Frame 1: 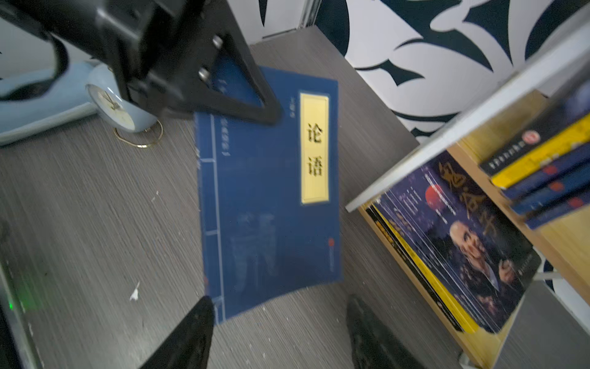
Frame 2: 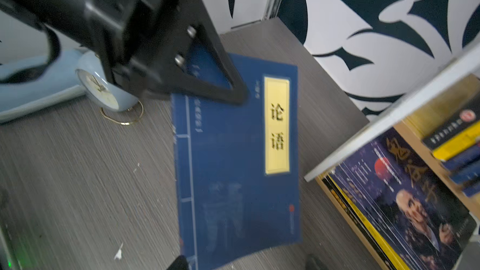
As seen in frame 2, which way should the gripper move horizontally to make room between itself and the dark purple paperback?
left
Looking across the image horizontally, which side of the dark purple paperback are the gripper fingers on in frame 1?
left
